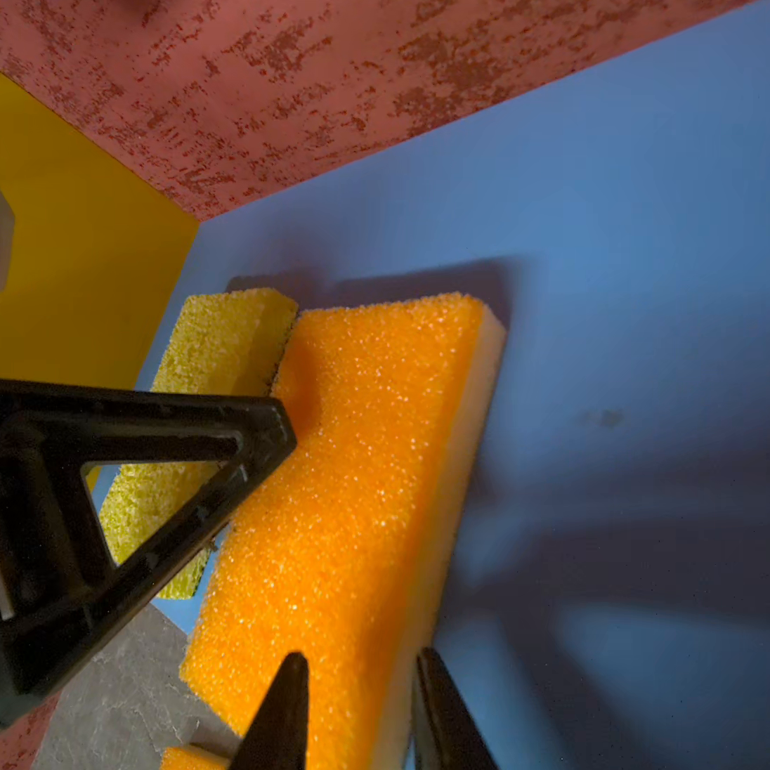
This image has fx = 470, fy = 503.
1. What's the spacing between the jaw tips and the yellow sponge at (211, 349)?
15.3cm
